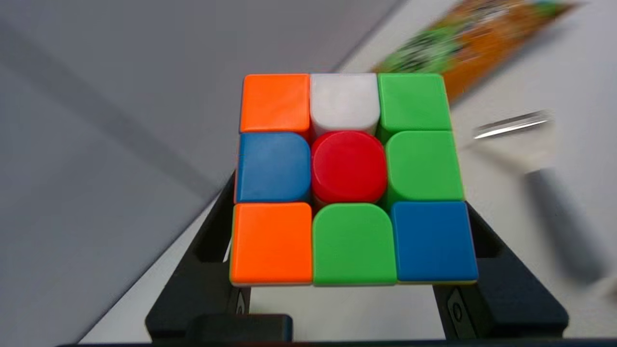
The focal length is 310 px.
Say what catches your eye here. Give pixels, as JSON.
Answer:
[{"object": "cube", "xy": [352, 179]}]

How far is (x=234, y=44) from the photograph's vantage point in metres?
0.274

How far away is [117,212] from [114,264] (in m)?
0.065

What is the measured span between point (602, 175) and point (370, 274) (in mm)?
292

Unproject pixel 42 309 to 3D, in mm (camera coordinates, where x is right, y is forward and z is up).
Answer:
(-243, 276, -118)

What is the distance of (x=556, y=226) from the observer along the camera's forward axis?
0.753ft

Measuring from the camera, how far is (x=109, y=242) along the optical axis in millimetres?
289

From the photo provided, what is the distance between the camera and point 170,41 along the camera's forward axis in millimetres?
236

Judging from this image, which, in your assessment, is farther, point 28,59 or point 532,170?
point 532,170

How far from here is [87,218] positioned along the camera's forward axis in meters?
0.261

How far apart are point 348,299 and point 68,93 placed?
261 millimetres

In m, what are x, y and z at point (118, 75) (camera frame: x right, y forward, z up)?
(-0.141, 0.223, 0.074)

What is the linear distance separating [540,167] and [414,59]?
0.153 m

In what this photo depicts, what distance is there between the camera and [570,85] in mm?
298

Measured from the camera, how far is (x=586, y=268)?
0.216m

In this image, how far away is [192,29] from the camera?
242 millimetres

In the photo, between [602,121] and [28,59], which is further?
[602,121]

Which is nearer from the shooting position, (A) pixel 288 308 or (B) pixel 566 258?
(B) pixel 566 258
